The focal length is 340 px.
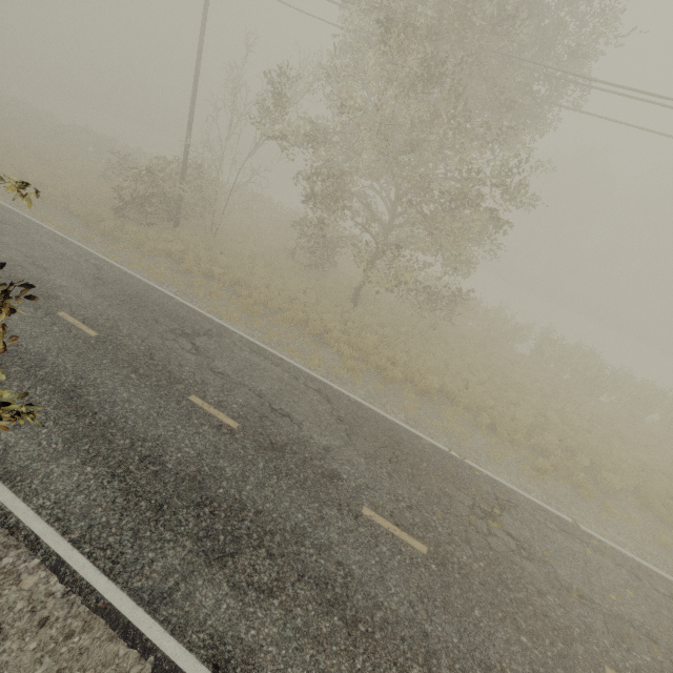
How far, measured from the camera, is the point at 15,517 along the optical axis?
5.40 m

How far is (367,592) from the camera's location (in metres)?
5.95

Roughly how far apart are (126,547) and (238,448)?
2.64 m

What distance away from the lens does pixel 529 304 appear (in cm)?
3466

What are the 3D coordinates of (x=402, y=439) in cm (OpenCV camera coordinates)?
(192, 299, 981)

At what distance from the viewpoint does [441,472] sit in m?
9.10

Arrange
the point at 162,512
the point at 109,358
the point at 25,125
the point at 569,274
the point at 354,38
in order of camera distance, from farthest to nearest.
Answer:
the point at 569,274 > the point at 25,125 > the point at 354,38 > the point at 109,358 > the point at 162,512

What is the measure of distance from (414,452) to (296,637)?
17.5 feet

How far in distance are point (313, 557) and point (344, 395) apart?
5128 millimetres

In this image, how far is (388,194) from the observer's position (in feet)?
52.0

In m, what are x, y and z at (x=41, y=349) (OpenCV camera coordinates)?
(-7.33, 0.33, 8.37)

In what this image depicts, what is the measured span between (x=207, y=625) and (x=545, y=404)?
14529 millimetres

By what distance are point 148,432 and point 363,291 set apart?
1448 centimetres

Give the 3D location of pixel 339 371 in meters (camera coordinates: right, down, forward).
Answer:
(0.10, 1.27, 12.17)

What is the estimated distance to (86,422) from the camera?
710 cm

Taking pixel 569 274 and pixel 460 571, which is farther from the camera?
pixel 569 274

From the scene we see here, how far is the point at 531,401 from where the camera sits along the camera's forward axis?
14.2 metres

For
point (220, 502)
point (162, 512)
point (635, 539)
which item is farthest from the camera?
point (635, 539)

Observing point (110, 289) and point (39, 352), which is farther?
point (110, 289)

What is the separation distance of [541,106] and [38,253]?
63.7 feet
